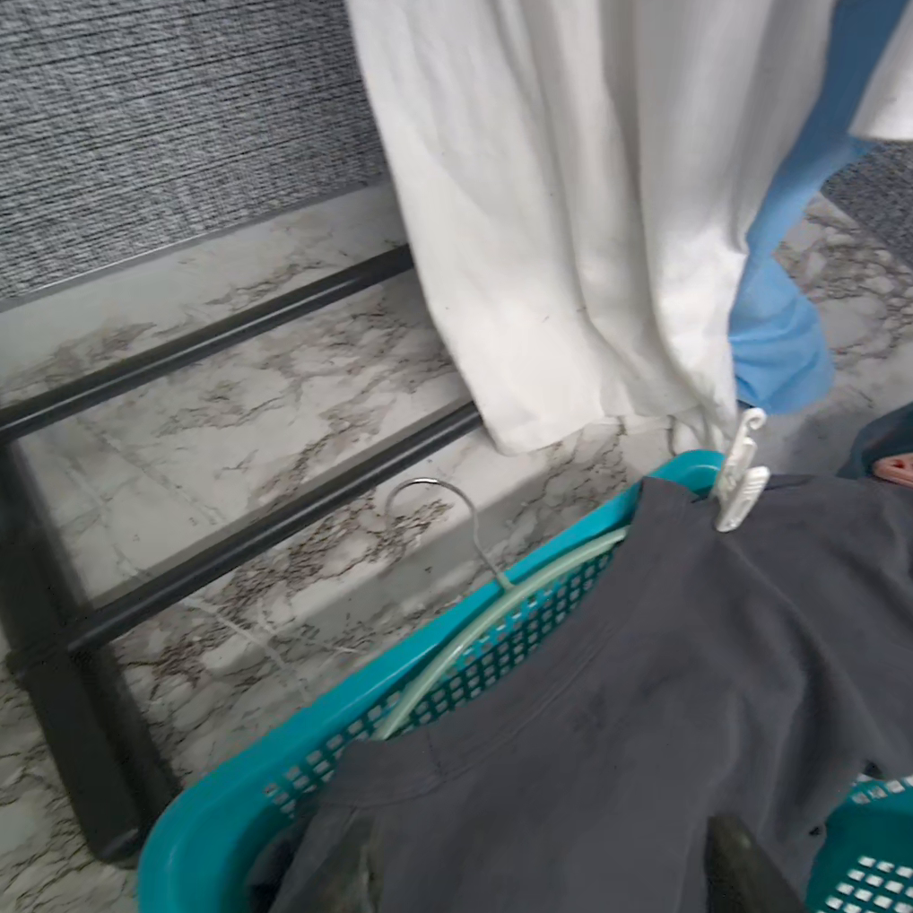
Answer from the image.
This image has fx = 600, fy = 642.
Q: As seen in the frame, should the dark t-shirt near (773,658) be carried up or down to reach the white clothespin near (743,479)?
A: up
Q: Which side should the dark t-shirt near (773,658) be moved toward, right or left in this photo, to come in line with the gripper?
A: left
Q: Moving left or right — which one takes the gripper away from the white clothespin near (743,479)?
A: left
